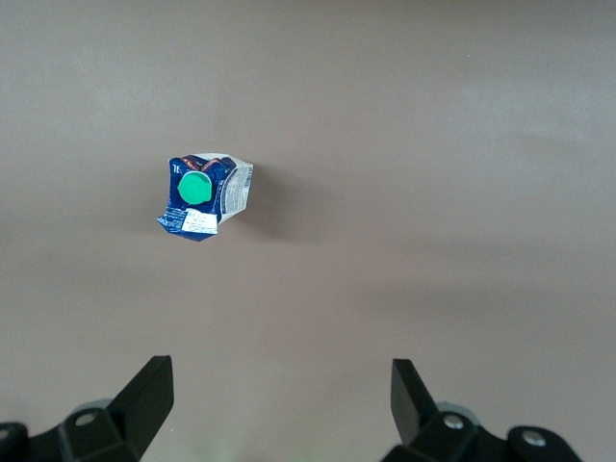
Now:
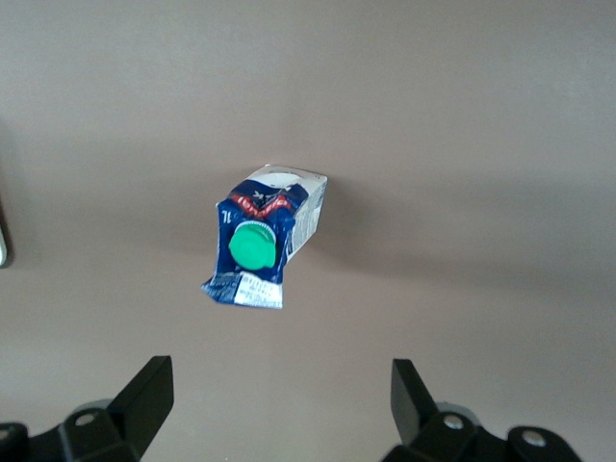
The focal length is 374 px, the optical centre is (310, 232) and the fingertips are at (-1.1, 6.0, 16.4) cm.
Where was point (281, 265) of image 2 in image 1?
[215, 203]
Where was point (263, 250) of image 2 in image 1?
[202, 189]
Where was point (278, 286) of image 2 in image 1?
[214, 216]
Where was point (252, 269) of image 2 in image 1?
[195, 204]
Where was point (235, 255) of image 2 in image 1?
[182, 194]
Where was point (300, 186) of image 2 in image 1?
[230, 159]
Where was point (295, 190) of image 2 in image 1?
[226, 160]
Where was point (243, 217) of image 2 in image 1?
[187, 169]
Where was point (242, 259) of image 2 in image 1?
[187, 197]
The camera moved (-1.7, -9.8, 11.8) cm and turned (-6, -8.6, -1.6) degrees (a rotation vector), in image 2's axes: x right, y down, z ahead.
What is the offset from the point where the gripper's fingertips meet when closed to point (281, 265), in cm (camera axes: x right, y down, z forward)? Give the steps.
Match in image 1: (215, 203)
Lens distortion: small
With the camera's turn undone = (215, 203) rotated by (6, 8.6, 1.6) degrees = (274, 163)
Shift in y = 163 - 265 = -102 px
Pixels from centre = 163 - 232 = -69 px
Depth = (focal length · move down - pixels from centre · move ahead) / shift = (374 · (-9.8) - (-69) · 11.8) / (-102) = (-3665.2 - (-814.2)) / (-102) = -2851 / (-102) = 28.0 cm
Right of the camera = (x - centre x) · depth / focal length = (281 - 310) · 28.0 / 374 = -2.2 cm
Down from the camera = (y - centre y) · depth / focal length = (265 - 232) · 28.0 / 374 = 2.5 cm
From the fingertips = (right, down, depth) - fingertips = (-2.2, 2.5, 28.0) - (-1.1, 6.0, 16.4) = (-1.1, -3.5, 11.6) cm
Between the fingers? no
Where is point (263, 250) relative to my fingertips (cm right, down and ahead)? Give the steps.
Match in image 1: (202, 189)
Lens distortion: small
With the camera's turn undone = (202, 189) rotated by (6, 8.6, 1.6) degrees = (261, 148)
Shift in y = 148 - 250 = -102 px
Pixels from centre = 148 - 232 = -84 px
Depth = (focal length · move down - pixels from centre · move ahead) / shift = (374 · (-9.8) - (-84) · 11.8) / (-102) = (-3665.2 - (-991.2)) / (-102) = -2674 / (-102) = 26.2 cm
Right of the camera = (x - centre x) · depth / focal length = (263 - 310) · 26.2 / 374 = -3.3 cm
Down from the camera = (y - centre y) · depth / focal length = (250 - 232) · 26.2 / 374 = 1.3 cm
From the fingertips = (right, down, depth) - fingertips = (-3.3, 1.3, 26.2) - (-1.1, 6.0, 16.4) = (-2.2, -4.7, 9.8) cm
Between the fingers? no
